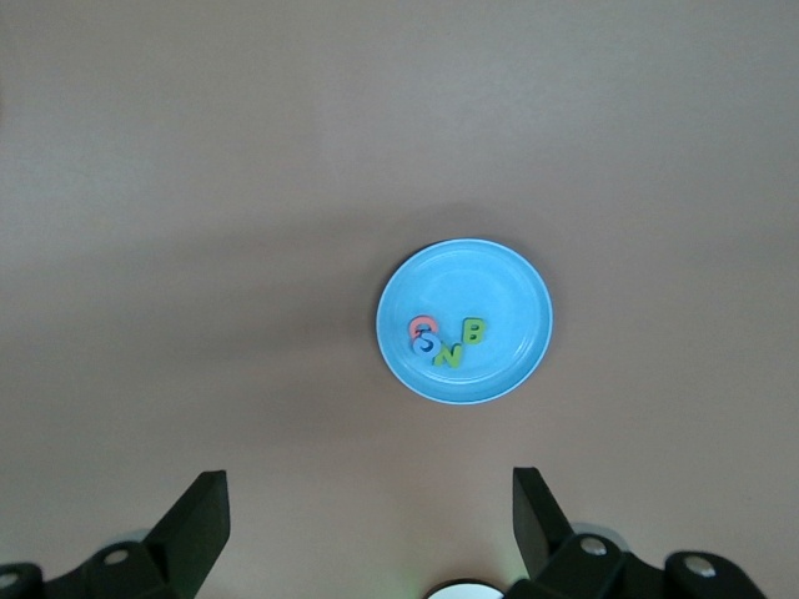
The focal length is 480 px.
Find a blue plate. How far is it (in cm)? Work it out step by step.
Pixel: (465, 311)
Edge pixels: (377, 321), (552, 321)
Apparent span = 552 − 377 = 175 px
Physical span ≈ 19.6 cm
Distance = focal length × physical span / apparent span = 480 × 19.6 / 175 = 53.8 cm
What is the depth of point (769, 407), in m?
0.595
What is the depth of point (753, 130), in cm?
50.3
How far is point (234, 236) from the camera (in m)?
0.541
